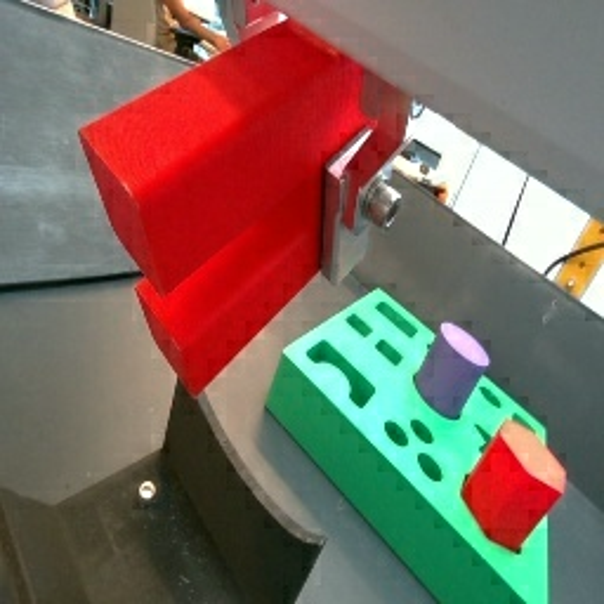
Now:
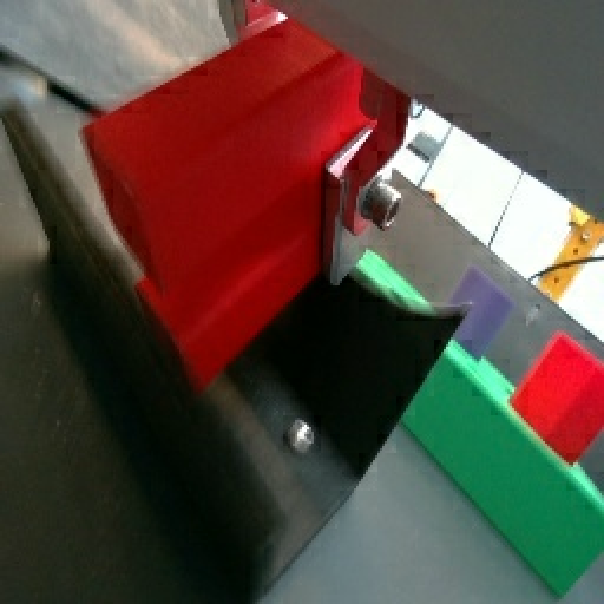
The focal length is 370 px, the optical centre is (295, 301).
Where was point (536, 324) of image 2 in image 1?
[553, 324]
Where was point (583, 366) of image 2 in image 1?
[517, 471]
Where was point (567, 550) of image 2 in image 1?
out of view
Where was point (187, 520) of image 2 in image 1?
out of view
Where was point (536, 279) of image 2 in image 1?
[559, 266]
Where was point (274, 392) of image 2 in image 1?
[205, 578]
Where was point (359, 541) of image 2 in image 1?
out of view
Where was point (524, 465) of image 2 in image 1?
[462, 562]
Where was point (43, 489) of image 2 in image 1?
out of view
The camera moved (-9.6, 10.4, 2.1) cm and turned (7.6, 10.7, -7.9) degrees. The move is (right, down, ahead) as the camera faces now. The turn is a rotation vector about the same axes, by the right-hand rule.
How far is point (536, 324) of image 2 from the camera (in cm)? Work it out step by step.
Same point in image 1: (553, 324)
Lens distortion: small
Without the rotation = (553, 324) rotated by (-7.6, -10.7, 7.9) degrees = (457, 397)
Disparity in x = 457 - 536 = -79 px
Pixels from centre = 457 - 295 = 162 px
Depth = (focal length * move right - pixels from centre * move ahead) / disparity = (370 * (-9.6) - 162 * 2.1) / (-79) = (-3552 - 340.2) / (-79) = -3892.2 / (-79) = 49.3 cm
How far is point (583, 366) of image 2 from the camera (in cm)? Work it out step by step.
Same point in image 1: (517, 471)
Lens distortion: small, but non-square pixels can throw off triangulation
Depth ~ 23.2 cm
